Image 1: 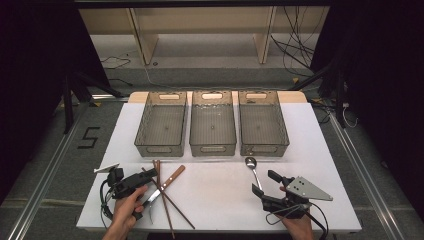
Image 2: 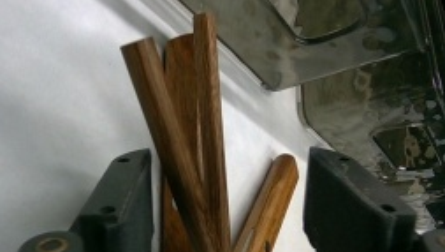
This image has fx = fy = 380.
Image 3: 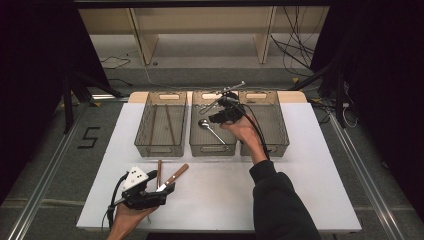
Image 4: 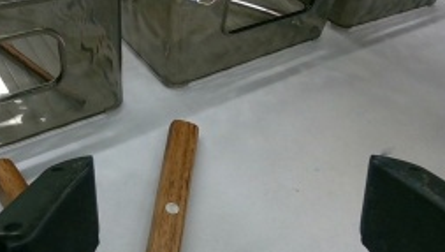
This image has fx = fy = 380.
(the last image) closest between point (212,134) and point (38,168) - point (38,168)
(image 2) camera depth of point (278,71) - 19.4cm
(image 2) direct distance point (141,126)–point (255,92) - 9.0cm
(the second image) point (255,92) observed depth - 20.2cm
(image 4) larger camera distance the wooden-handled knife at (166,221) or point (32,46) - point (32,46)
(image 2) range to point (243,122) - 18.5cm
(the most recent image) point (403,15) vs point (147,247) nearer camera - point (147,247)
